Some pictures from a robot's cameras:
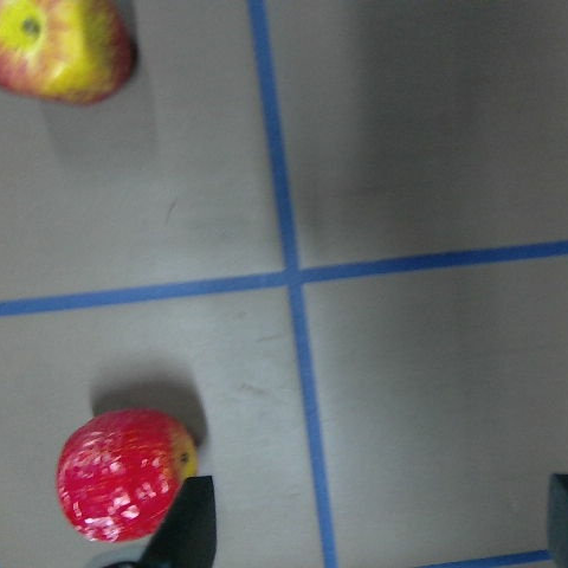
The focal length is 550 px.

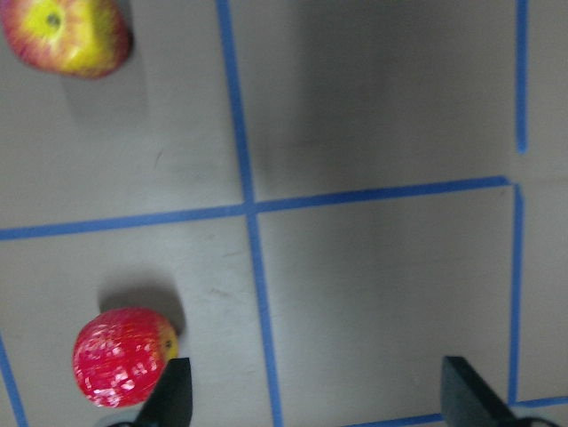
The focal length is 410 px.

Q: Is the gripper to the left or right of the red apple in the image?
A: Right
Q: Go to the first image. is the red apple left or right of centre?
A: Left
